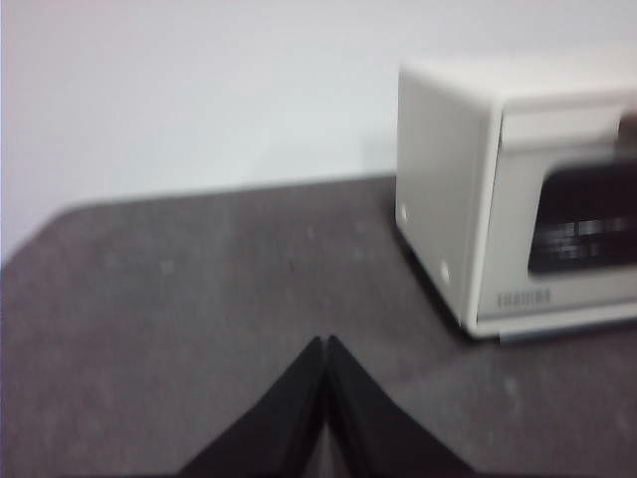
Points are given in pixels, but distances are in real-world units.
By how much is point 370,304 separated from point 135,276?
26.2 cm

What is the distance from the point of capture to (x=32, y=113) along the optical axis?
63.9cm

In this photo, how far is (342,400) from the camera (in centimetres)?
8.6

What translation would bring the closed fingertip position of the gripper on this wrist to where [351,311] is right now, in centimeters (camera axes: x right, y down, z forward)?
(2.3, 3.7, 29.9)

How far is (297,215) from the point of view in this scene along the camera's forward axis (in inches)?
24.46

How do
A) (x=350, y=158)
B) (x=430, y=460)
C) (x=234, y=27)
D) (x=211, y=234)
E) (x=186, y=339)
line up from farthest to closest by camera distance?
(x=350, y=158) → (x=234, y=27) → (x=211, y=234) → (x=186, y=339) → (x=430, y=460)

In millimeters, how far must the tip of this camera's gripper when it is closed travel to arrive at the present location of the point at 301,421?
38

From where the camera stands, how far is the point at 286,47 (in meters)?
0.644

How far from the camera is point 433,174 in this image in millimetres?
370

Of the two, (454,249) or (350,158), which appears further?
(350,158)

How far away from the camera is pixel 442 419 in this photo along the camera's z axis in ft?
1.008

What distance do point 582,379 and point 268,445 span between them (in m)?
0.332

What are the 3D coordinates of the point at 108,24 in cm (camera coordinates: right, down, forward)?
(-28.9, -28.7, 60.4)

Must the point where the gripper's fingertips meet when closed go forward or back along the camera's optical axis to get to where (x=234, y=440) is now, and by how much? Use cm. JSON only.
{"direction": "back", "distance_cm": 4.7}

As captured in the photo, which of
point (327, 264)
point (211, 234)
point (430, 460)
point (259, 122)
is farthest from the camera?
point (259, 122)

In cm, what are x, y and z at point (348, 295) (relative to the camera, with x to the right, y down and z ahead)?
(2.2, 5.5, 44.5)

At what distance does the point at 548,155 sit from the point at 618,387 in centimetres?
17.8

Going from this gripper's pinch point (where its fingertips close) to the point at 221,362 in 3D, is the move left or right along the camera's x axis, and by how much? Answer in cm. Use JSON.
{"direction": "left", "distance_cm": 8.6}

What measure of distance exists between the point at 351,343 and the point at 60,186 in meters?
0.552

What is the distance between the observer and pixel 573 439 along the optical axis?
288 millimetres

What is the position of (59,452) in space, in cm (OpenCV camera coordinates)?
(-17.7, 14.1, 30.0)

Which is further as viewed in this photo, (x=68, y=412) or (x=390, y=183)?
(x=390, y=183)

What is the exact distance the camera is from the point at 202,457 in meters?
0.072

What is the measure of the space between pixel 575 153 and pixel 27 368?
0.441m

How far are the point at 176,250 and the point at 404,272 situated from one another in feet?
0.899

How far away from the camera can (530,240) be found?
308 mm
